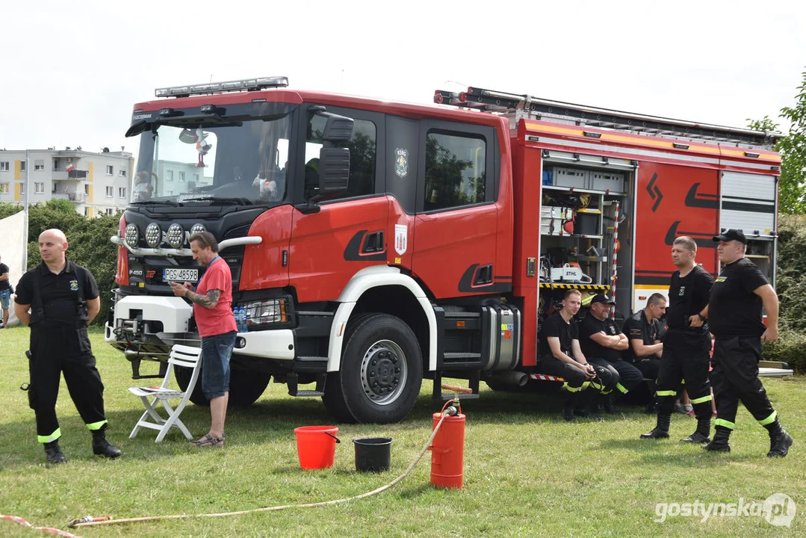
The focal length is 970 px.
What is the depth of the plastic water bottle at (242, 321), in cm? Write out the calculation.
Endpoints: (239, 306), (244, 332)
True span: about 23.9 cm
Apparent span = sqrt((244 - 239)^2 + (332 - 306)^2) = 26 px
Distance = focal length * true span / apparent span = 970 * 23.9 / 26 = 891.7 cm
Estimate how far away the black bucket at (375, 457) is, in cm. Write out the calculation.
Endpoints: (354, 454), (391, 454)
True span: about 26.6 cm
Apparent span = 391 - 354 = 37 px
Distance = focal length * true span / apparent span = 970 * 26.6 / 37 = 697.4 cm
